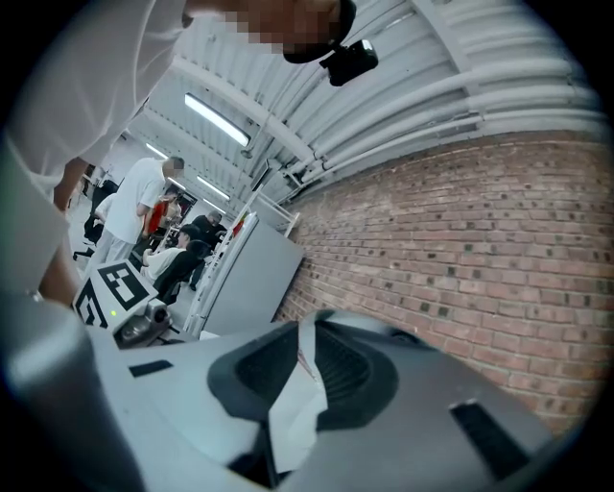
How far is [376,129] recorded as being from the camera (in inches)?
41.97

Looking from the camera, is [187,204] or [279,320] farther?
[187,204]

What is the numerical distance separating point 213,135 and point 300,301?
3.615m

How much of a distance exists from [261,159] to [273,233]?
2.284 m

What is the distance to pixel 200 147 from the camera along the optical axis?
2.634 metres

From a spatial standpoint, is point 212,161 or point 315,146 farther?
point 212,161

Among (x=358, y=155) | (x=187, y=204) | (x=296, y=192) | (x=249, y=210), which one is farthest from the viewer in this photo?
(x=187, y=204)

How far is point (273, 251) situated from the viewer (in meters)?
1.149

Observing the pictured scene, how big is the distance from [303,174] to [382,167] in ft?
4.001

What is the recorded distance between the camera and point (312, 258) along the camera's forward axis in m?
1.308

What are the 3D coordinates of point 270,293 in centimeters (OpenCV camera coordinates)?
(-30.9, 39.7, 115.1)

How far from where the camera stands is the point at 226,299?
0.948 m

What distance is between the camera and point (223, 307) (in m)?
0.931

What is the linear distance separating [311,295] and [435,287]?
2.600 feet

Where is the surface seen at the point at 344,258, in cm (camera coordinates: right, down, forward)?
(26.6, 9.6, 100.9)

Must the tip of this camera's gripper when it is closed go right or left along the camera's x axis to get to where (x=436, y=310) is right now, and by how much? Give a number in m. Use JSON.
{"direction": "right", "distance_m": 0.540}

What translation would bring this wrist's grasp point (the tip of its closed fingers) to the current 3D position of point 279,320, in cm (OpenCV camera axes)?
(-23.4, 59.9, 106.6)

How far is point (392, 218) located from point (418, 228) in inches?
7.81

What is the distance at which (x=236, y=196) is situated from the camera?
14.457 feet

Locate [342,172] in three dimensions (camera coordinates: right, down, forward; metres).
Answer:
(0.428, -0.902, 1.664)

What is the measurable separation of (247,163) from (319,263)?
299.7 cm

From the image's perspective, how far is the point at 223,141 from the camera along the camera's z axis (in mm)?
2438

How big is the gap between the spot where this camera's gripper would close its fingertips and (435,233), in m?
0.843

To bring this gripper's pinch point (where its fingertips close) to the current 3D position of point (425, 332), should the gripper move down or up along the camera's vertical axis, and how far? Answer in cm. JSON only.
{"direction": "down", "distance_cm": 29.9}

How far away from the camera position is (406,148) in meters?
1.024

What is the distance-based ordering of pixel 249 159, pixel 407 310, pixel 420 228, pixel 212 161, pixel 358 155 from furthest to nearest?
pixel 212 161
pixel 249 159
pixel 358 155
pixel 420 228
pixel 407 310
